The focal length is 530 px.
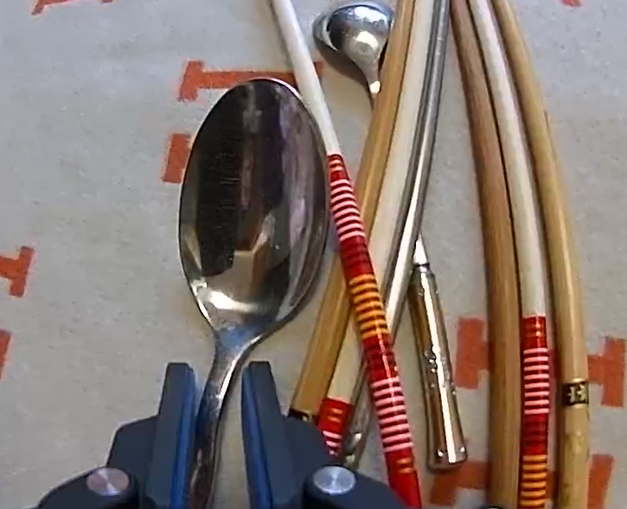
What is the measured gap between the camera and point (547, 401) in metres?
0.11

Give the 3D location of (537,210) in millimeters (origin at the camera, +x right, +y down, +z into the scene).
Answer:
(58, -11, 128)

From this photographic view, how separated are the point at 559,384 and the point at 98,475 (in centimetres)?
10.1

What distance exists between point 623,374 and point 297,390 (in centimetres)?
8.3

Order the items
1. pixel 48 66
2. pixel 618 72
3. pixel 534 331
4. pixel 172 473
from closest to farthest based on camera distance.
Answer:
pixel 172 473 → pixel 534 331 → pixel 618 72 → pixel 48 66

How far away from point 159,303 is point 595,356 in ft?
0.38

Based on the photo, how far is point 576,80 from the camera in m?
0.14

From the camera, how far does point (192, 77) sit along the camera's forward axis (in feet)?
0.53

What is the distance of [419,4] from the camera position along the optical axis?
145mm

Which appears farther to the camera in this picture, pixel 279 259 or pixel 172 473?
pixel 279 259

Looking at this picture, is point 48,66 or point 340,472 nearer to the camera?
point 340,472

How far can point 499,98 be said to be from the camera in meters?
0.14

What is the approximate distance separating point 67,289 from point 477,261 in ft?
0.39

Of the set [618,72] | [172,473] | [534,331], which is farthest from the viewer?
[618,72]

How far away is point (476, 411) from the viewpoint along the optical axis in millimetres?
119

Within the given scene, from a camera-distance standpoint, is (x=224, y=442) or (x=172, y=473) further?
(x=224, y=442)

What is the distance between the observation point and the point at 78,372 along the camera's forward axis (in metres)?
0.14

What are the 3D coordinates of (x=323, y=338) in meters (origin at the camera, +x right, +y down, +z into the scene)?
(0.002, 0.020, 0.123)

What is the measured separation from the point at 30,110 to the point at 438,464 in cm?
18.1

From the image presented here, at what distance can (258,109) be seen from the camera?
5.44 inches

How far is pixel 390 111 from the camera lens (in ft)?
0.45

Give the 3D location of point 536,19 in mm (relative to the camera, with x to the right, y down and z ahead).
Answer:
(75, -73, 148)

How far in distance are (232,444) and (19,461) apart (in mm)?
69
